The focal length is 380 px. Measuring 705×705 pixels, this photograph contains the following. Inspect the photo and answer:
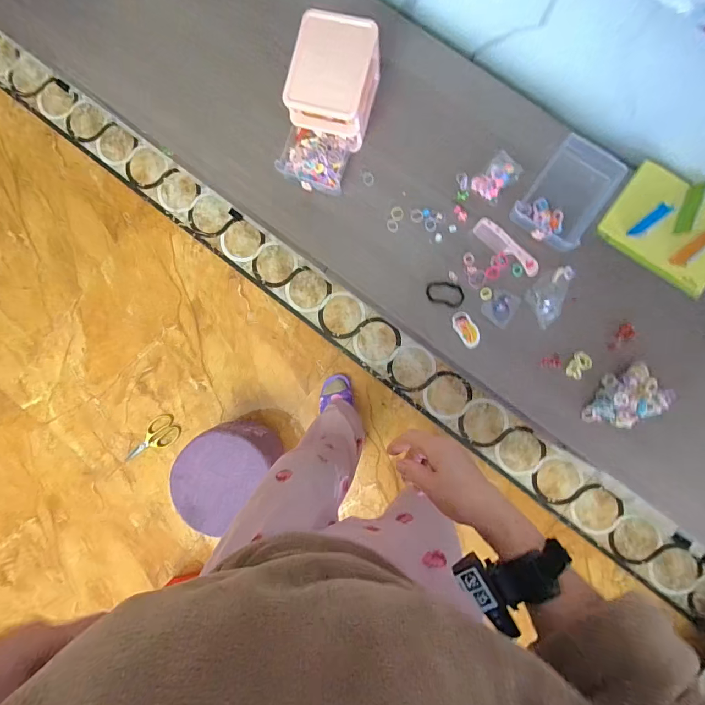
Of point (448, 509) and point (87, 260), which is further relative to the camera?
point (87, 260)

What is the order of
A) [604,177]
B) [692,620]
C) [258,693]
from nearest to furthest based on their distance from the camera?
1. [258,693]
2. [604,177]
3. [692,620]

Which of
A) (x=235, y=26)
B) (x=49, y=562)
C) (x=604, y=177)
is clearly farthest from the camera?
(x=49, y=562)

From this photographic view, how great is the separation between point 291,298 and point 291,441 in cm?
44.6

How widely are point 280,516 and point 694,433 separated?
0.743 m

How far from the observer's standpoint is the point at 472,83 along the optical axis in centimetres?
78.2

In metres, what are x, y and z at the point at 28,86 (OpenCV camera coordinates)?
(-1.136, -0.933, 1.347)

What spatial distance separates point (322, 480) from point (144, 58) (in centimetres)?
97.5

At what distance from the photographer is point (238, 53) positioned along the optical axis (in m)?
0.756

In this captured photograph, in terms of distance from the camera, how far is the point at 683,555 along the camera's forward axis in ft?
3.807

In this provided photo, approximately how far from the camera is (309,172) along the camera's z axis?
0.709 meters

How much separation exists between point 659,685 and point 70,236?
1664 millimetres

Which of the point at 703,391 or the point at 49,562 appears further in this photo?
the point at 49,562

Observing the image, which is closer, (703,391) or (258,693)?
(258,693)

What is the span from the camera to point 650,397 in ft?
2.144

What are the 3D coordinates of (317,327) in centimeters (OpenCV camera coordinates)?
(-11.1, -7.8, 119.5)

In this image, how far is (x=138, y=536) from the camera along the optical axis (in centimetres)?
124.6

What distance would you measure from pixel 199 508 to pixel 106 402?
56.6cm

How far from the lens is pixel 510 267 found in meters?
0.704

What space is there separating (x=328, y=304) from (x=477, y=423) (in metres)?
0.580

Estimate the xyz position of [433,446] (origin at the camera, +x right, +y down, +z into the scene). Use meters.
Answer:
(0.084, 0.099, 0.402)

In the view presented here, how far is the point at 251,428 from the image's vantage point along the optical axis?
1.052m

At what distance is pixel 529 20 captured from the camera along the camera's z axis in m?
0.631
